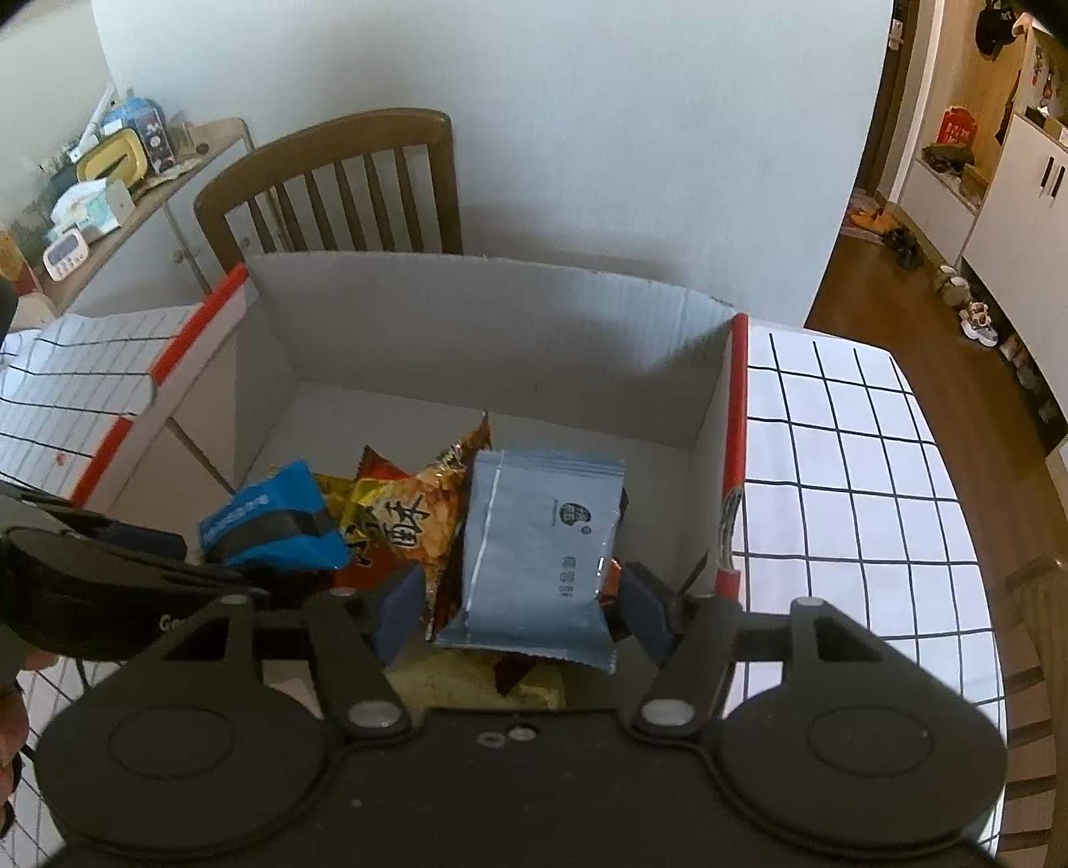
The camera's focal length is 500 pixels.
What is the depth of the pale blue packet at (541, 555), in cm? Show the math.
Real size ≈ 5.2 cm
Edges: (463, 543), (608, 566)
Size in pixels = sqrt((608 - 463)^2 + (566 - 543)^2) = 147 px
Depth = focal length * real size / size in pixels = 500 * 5.2 / 147 = 17.7 cm
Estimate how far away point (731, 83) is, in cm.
66.0
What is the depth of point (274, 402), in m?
0.309
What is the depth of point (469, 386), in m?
0.294
